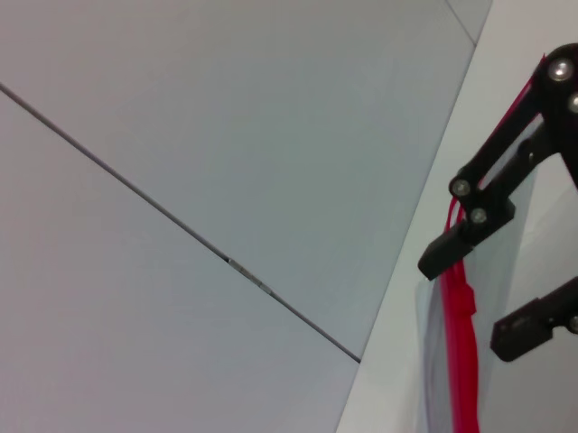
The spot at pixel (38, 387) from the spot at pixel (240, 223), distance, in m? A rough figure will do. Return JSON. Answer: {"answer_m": 0.18}
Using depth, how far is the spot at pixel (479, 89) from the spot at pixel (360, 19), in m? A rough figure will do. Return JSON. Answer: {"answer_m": 0.18}
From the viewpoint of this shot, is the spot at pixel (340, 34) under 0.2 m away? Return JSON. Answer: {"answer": false}
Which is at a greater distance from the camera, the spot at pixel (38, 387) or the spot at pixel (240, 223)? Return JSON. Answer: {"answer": "spot at pixel (240, 223)"}
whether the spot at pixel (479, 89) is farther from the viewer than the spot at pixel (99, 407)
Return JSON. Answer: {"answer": true}
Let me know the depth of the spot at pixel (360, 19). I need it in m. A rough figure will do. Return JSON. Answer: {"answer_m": 0.54}
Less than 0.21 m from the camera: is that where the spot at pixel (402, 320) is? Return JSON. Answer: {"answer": false}
